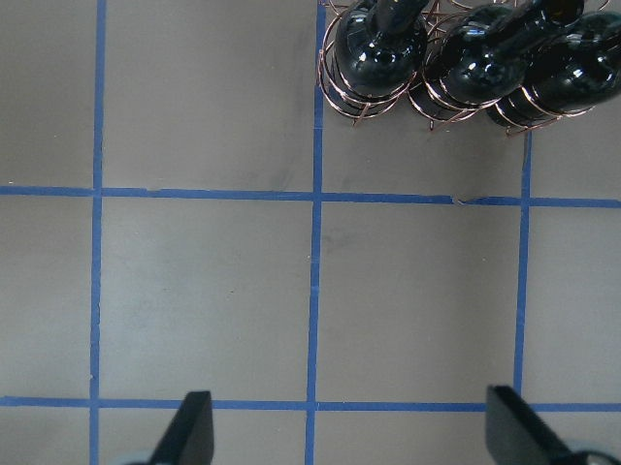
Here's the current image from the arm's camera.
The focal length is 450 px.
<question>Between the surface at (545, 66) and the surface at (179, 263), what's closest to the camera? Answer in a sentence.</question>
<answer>Between the surface at (545, 66) and the surface at (179, 263), the lens is nearest to the surface at (545, 66).</answer>
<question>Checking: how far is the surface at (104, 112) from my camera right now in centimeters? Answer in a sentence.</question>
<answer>The surface at (104, 112) lies at roughly 50 centimeters from the camera.</answer>
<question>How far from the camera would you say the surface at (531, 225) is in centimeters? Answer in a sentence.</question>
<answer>The depth of the surface at (531, 225) is 51 centimeters.</answer>
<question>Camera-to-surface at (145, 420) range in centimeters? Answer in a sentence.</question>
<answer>The surface at (145, 420) is at a depth of 51 centimeters.</answer>
